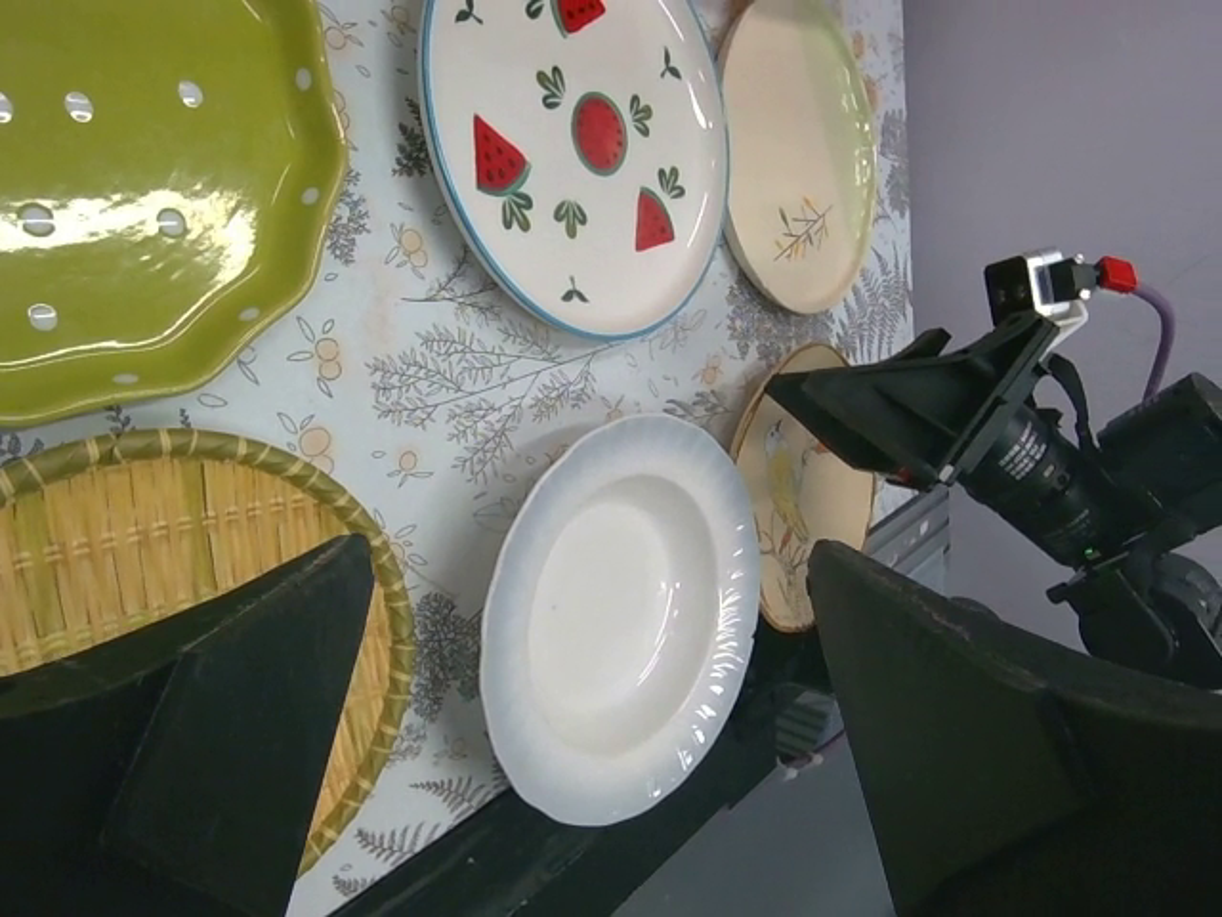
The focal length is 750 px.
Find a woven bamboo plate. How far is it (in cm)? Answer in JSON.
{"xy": [134, 526], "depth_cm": 23.9}
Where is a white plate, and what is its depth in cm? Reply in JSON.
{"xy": [621, 612], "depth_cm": 41.7}
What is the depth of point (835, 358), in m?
0.54
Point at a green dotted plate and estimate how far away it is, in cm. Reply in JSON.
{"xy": [176, 153], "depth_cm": 24.3}
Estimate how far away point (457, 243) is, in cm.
33.4
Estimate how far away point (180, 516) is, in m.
0.25
